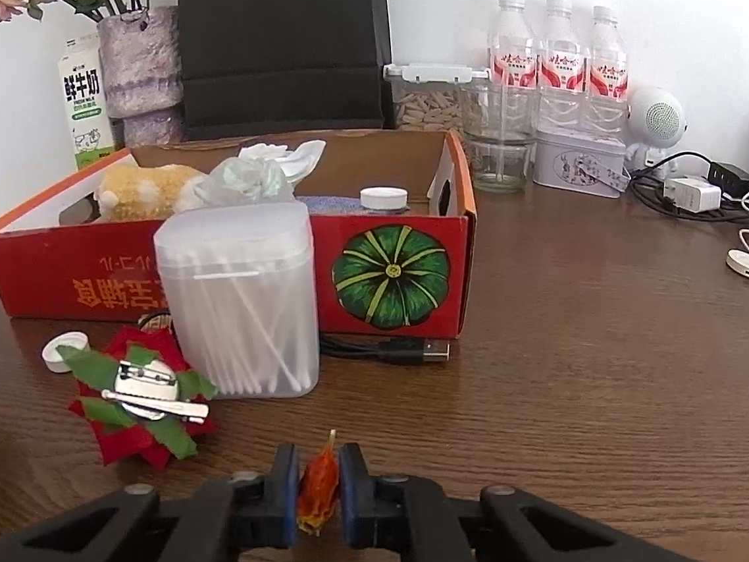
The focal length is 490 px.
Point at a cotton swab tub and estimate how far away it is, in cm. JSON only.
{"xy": [245, 292], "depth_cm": 19.7}
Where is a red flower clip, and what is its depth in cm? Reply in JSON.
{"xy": [143, 398], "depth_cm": 19.3}
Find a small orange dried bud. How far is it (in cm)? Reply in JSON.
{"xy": [318, 483], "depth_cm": 12.8}
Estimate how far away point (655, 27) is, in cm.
43.3
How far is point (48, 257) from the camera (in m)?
0.280
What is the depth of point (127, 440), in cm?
18.9
